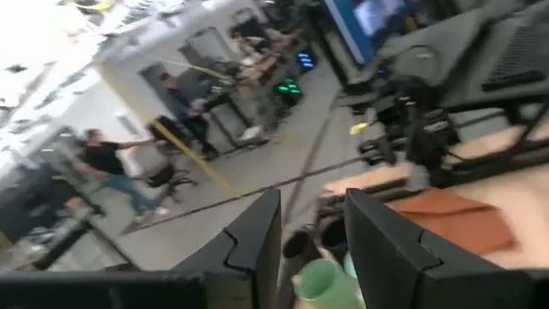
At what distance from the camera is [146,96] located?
4948 millimetres

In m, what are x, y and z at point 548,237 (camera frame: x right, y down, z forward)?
(0.506, 0.154, 0.586)

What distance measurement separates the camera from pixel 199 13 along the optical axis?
5.236 metres

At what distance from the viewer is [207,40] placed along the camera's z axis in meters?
5.326

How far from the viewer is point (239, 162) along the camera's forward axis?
4974 millimetres

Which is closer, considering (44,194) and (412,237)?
(412,237)

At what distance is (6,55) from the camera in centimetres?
342.6

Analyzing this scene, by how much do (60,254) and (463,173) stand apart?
9.417ft

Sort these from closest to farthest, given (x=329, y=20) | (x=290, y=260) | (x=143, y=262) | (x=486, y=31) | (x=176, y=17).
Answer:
(x=290, y=260) → (x=329, y=20) → (x=486, y=31) → (x=143, y=262) → (x=176, y=17)

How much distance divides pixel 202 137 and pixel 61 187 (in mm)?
2796

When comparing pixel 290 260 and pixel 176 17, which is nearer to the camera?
pixel 290 260

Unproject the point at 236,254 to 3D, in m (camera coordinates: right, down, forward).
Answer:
(-0.007, 0.019, 0.064)

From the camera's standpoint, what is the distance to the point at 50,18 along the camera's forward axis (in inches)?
145.01

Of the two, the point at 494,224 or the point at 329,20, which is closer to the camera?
the point at 494,224

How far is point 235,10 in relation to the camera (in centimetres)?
538.0

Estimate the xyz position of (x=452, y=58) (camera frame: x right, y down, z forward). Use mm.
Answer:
(626, -340, 1120)

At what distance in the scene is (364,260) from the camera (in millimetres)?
86

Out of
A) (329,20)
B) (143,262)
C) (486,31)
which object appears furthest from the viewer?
(143,262)

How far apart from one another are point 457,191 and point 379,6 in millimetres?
764

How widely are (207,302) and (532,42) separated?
133.7cm

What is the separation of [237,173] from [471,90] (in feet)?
12.524

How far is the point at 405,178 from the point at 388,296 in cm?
93.7

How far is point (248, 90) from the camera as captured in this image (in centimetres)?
554.6
